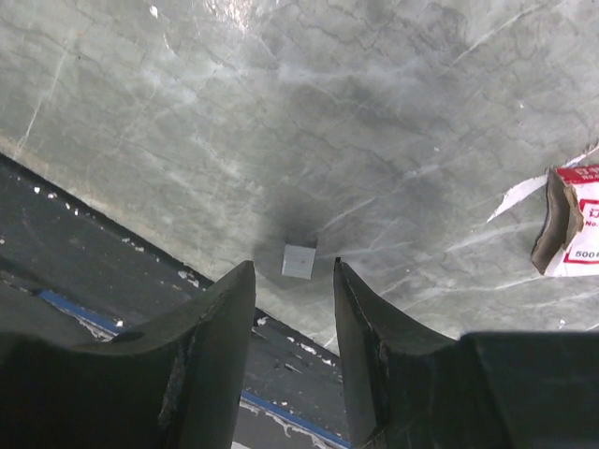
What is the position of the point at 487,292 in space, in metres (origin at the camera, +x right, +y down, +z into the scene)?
(0.075, 0.029, 0.153)

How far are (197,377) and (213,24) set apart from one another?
91 millimetres

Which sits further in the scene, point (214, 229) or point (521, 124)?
point (214, 229)

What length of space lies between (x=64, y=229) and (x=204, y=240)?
6.0cm

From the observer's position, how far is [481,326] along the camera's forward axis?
165mm

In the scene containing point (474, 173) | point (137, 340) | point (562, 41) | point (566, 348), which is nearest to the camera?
point (566, 348)

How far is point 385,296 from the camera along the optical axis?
160 millimetres

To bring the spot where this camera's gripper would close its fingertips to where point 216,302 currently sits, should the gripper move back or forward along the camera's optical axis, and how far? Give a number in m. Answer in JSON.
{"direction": "back", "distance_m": 0.052}

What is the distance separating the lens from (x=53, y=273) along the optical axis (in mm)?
168

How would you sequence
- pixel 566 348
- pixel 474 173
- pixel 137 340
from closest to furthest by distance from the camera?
pixel 566 348 → pixel 137 340 → pixel 474 173

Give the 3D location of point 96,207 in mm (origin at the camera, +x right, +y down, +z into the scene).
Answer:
(-83, -6, 145)

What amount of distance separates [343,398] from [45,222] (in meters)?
0.17

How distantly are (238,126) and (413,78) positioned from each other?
5.6cm

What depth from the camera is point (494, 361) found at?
3.2 cm

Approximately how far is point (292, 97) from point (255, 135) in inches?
0.71

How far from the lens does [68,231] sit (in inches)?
6.01

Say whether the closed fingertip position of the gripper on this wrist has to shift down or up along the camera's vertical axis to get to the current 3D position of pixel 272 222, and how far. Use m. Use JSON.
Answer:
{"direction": "up", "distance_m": 0.019}

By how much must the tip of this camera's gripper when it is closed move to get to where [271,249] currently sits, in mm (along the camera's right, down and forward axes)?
(-9, -8, 0)

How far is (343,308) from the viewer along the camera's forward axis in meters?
0.11

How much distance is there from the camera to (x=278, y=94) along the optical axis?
11.2 centimetres

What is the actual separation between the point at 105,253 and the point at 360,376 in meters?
0.13

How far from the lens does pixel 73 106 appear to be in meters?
0.12

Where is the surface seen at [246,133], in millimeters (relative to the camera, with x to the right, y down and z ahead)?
(-20, -29, 121)

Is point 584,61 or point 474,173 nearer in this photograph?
point 584,61

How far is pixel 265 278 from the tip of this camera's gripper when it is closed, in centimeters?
1.8

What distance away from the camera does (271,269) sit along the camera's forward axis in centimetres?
15.7

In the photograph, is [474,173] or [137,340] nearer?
[137,340]
